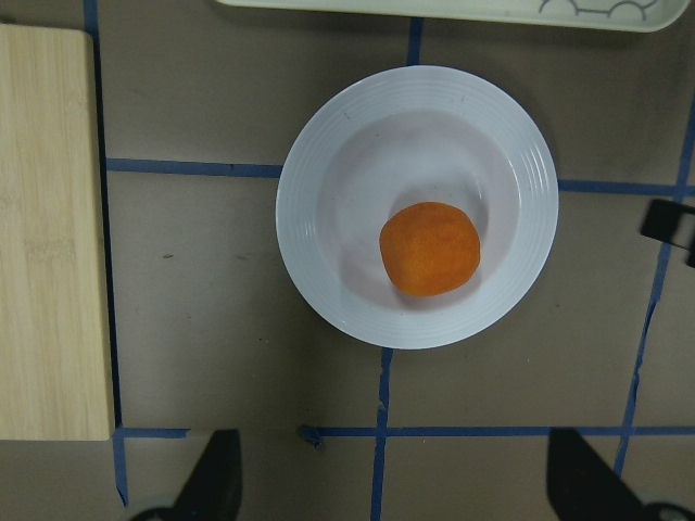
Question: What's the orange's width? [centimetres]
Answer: 7.2 cm.

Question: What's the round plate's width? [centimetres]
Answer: 22.3 cm.

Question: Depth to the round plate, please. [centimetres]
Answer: 39.7 cm.

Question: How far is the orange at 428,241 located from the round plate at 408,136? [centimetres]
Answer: 9.2 cm.

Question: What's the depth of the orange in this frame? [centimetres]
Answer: 36.3 cm.

